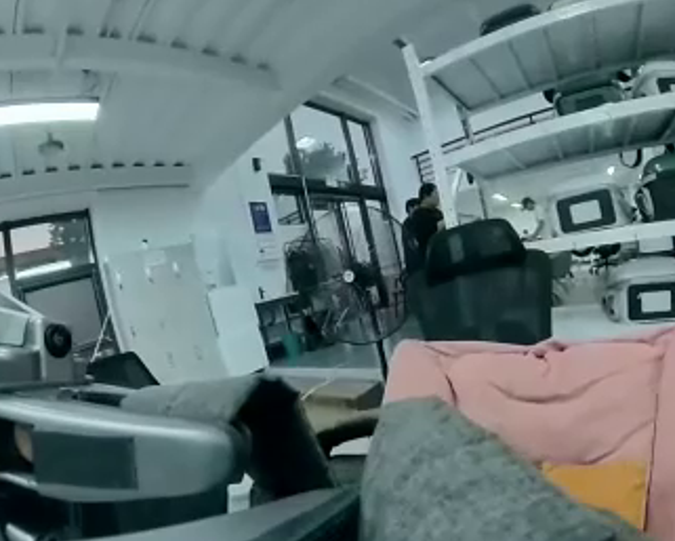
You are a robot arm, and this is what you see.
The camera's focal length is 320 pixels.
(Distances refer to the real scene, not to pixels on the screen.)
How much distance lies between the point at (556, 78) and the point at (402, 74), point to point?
The real-world distance between the point at (556, 78) and the point at (402, 74) is approximately 5.59 metres.
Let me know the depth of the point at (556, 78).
The depth at the point at (556, 78) is 1.37 metres.
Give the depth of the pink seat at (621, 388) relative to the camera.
The camera is separated from the pink seat at (621, 388) by 0.37 metres.
